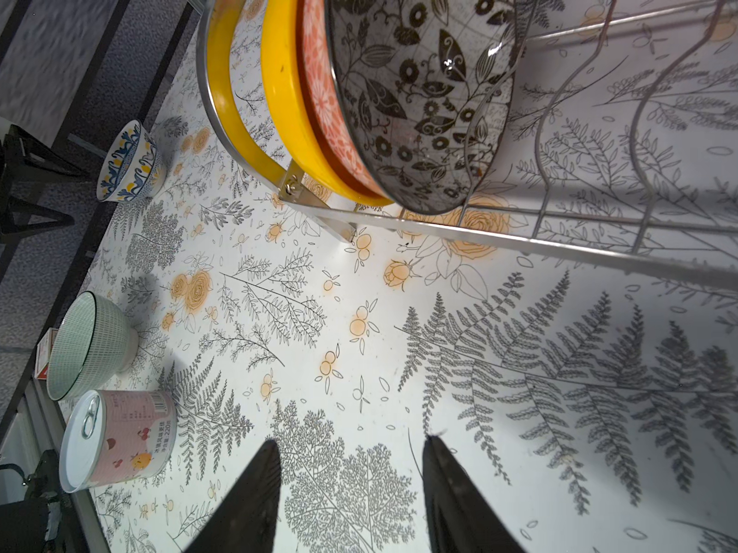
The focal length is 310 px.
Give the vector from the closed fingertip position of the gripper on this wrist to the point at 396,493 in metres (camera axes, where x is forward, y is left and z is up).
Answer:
(0.082, -0.021, -0.064)

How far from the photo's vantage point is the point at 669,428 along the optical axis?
13.5cm

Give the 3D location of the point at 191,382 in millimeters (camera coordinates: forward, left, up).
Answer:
(292, 175, -97)

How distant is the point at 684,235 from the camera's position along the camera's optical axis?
0.492ft

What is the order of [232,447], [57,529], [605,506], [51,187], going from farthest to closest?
[51,187], [57,529], [232,447], [605,506]

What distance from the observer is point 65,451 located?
258 mm

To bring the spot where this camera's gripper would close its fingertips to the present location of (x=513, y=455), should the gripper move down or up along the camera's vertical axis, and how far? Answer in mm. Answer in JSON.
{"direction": "down", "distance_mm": 31}

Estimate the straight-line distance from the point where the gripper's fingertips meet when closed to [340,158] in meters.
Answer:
0.101

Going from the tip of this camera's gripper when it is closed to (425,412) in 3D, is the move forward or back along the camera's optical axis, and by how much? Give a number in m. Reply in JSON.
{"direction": "forward", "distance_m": 0.087}

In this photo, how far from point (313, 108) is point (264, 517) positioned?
0.124 metres

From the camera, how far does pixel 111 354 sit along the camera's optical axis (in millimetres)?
314

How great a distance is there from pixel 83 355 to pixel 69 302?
0.933 ft

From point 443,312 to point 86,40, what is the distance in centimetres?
69.8

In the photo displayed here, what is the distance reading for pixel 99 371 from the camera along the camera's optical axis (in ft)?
1.011

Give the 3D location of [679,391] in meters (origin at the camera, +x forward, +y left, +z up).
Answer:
(0.137, -0.127, -0.044)

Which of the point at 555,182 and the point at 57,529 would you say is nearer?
the point at 555,182

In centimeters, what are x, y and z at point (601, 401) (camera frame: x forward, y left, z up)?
(14.7, -10.4, -5.3)

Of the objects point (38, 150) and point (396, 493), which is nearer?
point (396, 493)

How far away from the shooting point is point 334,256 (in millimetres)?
245

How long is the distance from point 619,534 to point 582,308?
0.088 metres

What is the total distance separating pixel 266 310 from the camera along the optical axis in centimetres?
26.7

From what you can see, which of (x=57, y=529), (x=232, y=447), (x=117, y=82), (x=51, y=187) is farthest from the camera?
(x=117, y=82)

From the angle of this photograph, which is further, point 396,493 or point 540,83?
point 540,83

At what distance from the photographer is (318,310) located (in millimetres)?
238

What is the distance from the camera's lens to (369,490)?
184 millimetres

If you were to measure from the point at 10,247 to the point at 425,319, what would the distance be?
676mm

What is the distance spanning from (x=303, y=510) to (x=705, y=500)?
0.198 m
